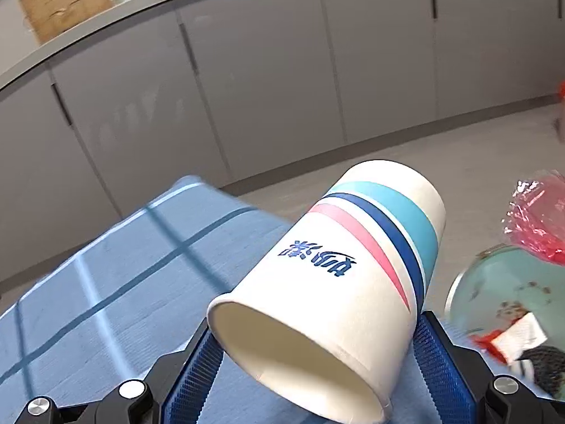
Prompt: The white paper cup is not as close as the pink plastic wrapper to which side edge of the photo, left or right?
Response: right

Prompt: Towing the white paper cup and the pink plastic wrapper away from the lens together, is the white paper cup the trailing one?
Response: yes

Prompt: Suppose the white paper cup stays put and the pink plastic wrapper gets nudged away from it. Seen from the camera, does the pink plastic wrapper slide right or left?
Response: right

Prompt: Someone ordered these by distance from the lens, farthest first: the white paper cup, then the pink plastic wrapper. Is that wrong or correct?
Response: wrong

